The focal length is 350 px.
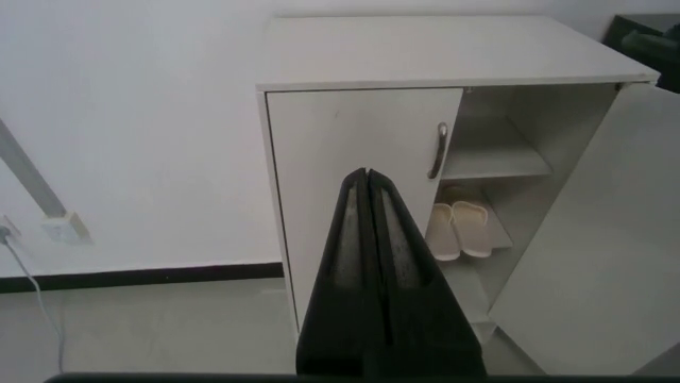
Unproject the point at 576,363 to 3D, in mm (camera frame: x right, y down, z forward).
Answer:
(476, 334, 684)

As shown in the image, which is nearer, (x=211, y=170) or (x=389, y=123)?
(x=389, y=123)

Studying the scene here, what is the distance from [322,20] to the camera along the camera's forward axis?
574 millimetres

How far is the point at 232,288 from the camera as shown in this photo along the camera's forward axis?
105.7cm

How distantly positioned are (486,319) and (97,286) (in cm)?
111.6

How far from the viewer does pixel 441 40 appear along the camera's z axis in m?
0.50

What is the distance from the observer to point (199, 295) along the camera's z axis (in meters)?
1.04

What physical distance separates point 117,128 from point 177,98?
0.15 m

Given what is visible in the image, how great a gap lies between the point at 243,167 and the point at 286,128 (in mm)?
418

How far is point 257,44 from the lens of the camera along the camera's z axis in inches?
24.83

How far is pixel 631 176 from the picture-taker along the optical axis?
0.49 m

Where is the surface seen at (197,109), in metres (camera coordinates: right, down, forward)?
(-0.288, -0.177, 0.707)

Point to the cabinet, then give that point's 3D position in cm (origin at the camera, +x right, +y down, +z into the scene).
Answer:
[445, 48], at (14.8, -20.4, 47.7)

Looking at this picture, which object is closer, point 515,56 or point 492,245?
point 515,56

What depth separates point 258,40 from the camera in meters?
0.63

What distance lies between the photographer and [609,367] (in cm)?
62.2

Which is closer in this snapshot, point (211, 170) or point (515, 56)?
point (515, 56)

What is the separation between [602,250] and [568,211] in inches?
3.13
